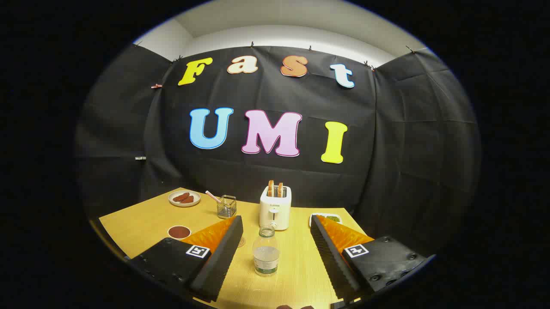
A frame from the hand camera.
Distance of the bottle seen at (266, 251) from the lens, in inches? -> It's 8.5 in away.
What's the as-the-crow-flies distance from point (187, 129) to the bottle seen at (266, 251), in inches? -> approx 36.7 in
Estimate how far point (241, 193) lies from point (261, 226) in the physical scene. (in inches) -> About 14.7 in.
